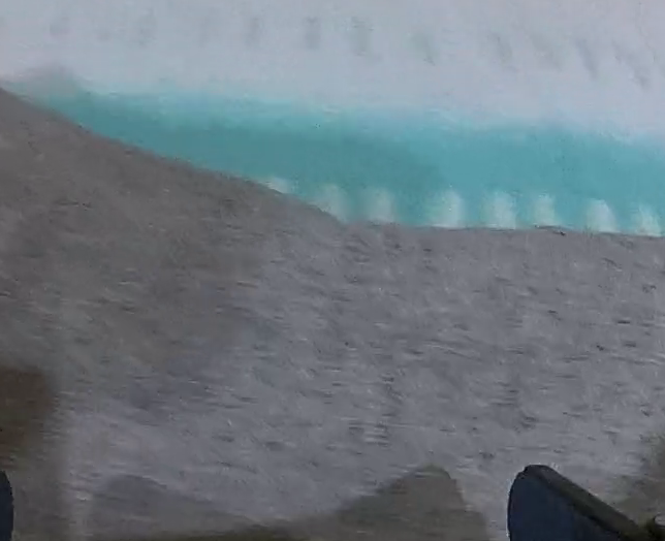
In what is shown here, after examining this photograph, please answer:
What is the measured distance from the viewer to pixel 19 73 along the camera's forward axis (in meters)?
0.272

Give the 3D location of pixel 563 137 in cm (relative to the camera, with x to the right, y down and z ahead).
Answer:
(8.7, -5.0, 28.2)

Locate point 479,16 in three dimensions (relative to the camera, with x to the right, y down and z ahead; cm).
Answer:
(6.3, -10.8, 31.4)

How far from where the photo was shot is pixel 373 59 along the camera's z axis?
11.48 inches

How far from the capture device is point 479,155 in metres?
0.271

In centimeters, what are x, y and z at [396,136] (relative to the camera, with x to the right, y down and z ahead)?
(2.3, -4.7, 27.1)

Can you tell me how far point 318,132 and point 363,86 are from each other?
0.030 m

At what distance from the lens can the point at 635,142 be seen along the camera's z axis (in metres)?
0.286

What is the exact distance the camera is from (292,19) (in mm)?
300

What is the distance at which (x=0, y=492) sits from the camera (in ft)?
0.386

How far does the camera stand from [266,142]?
263 millimetres

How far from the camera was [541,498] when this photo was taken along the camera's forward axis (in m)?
0.121

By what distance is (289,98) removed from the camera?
27.6 cm
